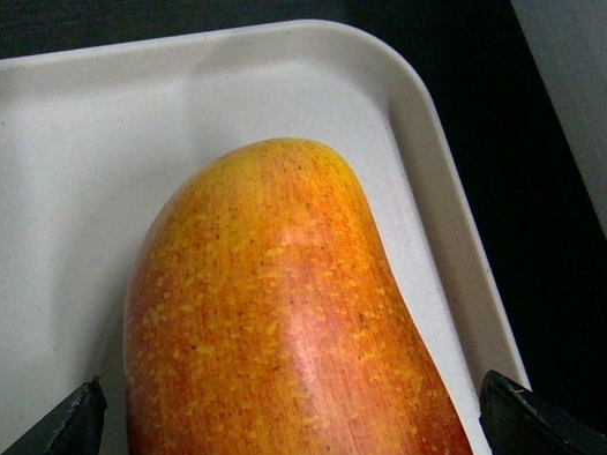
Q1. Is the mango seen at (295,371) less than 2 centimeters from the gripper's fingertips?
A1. Nope

